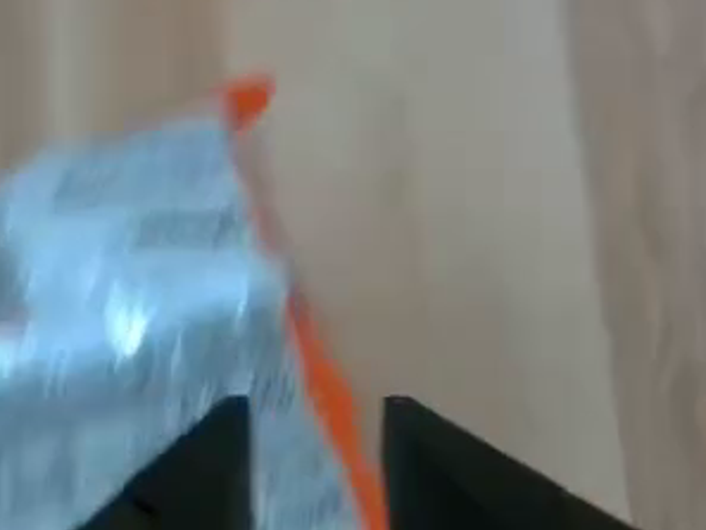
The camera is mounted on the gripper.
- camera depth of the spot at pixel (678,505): 20.0 centimeters
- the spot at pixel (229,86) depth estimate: 20.4 centimeters
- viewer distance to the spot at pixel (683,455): 20.2 centimeters
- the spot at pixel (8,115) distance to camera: 19.8 centimeters
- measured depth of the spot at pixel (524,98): 21.0 centimeters
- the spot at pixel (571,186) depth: 20.9 centimeters
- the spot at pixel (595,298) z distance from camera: 20.5 centimeters
